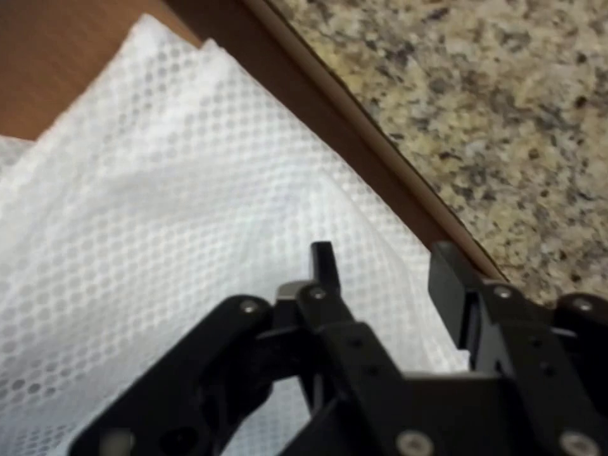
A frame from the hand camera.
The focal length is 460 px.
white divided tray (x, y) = not visible
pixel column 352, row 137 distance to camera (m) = 0.248
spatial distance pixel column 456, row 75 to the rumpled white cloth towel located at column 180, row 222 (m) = 0.163
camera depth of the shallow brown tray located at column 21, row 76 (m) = 0.212
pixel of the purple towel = no purple towel visible
